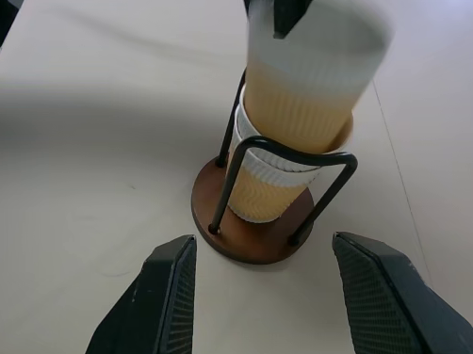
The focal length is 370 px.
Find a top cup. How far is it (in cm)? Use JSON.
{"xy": [308, 76], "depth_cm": 17.4}
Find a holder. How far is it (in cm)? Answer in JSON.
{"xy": [243, 241], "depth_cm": 28.9}
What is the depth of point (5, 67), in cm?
34.9
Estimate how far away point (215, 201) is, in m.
0.304
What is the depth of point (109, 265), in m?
0.274
